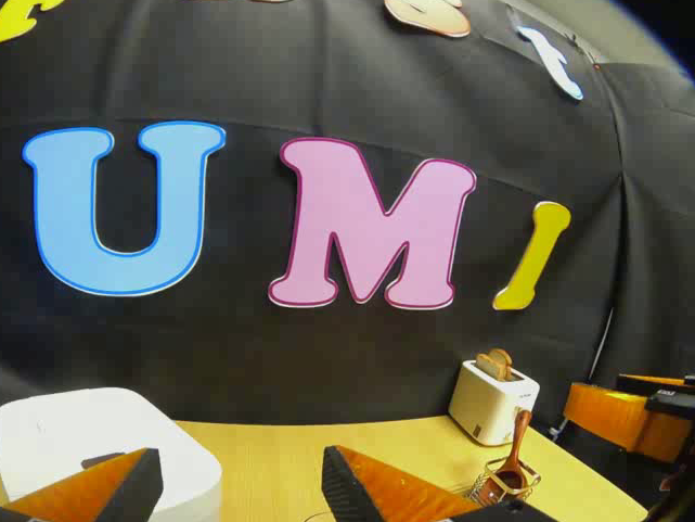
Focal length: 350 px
Between point (295, 127) and the toaster @ (492, 397), the one lying at greater depth is the toaster @ (492, 397).
Of point (384, 279) and point (333, 115), the camera is closer to point (333, 115).
In this image, the depth of point (146, 389) is roughly 53.0 cm.
The camera sees point (305, 441) at a depth of 62.3 cm.
Along the camera's viewing axis, point (321, 343) is 60.9 cm out.
Taking depth into account, the toaster @ (492, 397) and point (384, 279) are 38.1 cm apart.
The distance from the camera to point (0, 381) comes out to 40.6 cm.
